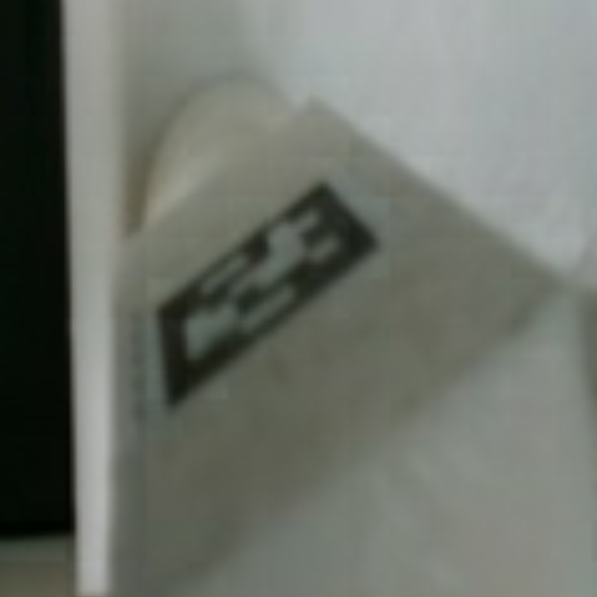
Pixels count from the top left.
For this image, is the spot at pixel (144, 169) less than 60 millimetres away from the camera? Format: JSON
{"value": false}
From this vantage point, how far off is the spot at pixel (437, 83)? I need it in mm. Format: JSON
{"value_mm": 147}
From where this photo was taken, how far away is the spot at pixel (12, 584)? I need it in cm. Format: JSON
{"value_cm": 14.1}
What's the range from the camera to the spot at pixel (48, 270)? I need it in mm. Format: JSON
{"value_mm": 144}
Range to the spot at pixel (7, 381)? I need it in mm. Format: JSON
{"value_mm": 147}
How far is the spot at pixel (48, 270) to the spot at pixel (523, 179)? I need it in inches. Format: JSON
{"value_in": 3.5}
